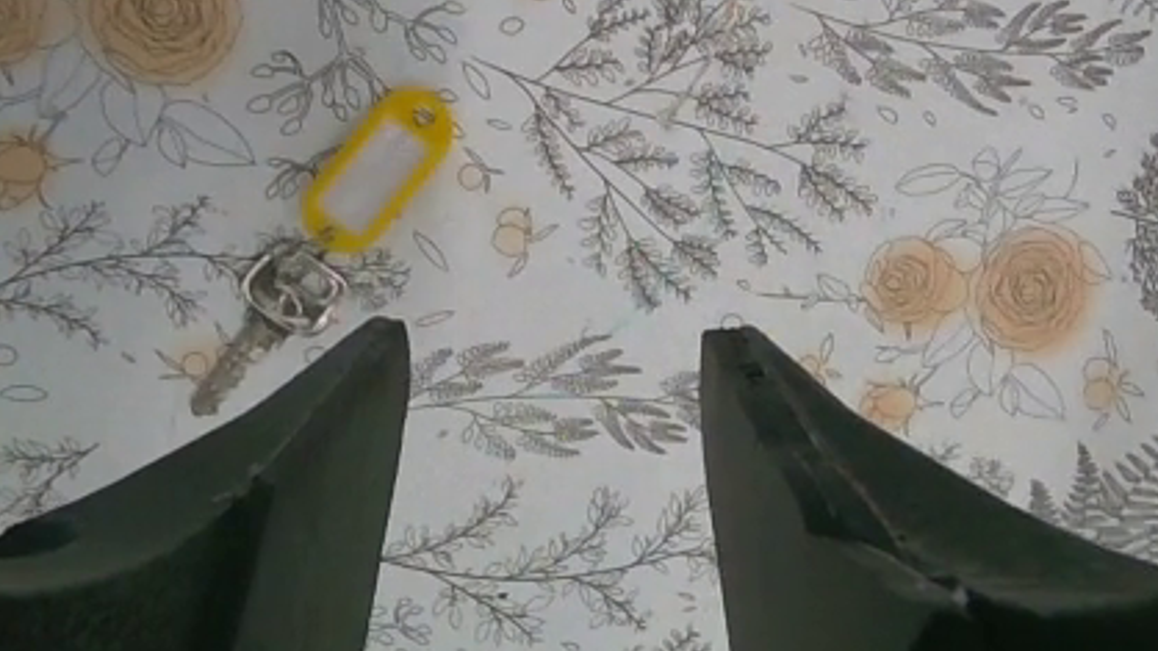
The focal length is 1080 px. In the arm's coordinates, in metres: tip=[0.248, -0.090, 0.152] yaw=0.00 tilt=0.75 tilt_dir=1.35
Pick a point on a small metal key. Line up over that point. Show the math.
Small metal key: at (295, 292)
Spot straight below the gripper: (448, 202)
Gap right in the picture ~ -0.041 m
Gap up in the picture ~ -0.023 m
Picture right, in the arm's axes = (cos(yaw), sin(yaw)) = (cos(0.00), sin(0.00)) = (1.000, 0.000)
Picture up, in the arm's axes = (-sin(yaw), cos(yaw)) = (0.000, 1.000)
Move = gap right * picture right + gap up * picture up = -0.041 * (1.000, 0.000) + (-0.023) * (0.000, 1.000) = (-0.041, -0.023) m
New position = tip + move = (0.248, -0.090) + (-0.041, -0.023) = (0.207, -0.113) m
Distance to move = sqrt((-0.041)**2 + (-0.023)**2) = 0.047 m
Lined up before moving (within 0.02 m)? 0.047 >= 0.02, so no
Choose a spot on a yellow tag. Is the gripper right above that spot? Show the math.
Yellow tag: at (361, 189)
Spot straight below the gripper: (448, 202)
Gap right in the picture ~ -0.023 m
Gap up in the picture ~ 0.004 m
Picture right, in the arm's axes = (cos(yaw), sin(yaw)) = (cos(0.00), sin(0.00)) = (1.000, 0.000)
Picture up, in the arm's axes = (-sin(yaw), cos(yaw)) = (0.000, 1.000)
Move = gap right * picture right + gap up * picture up = -0.023 * (1.000, 0.000) + 0.004 * (0.000, 1.000) = (-0.023, 0.004) m
New position = tip + move = (0.248, -0.090) + (-0.023, 0.004) = (0.225, -0.086) m
Distance to move = sqrt((-0.023)**2 + 0.004**2) = 0.023 m
Lined up (within 0.02 m)? 0.023 >= 0.02, so no
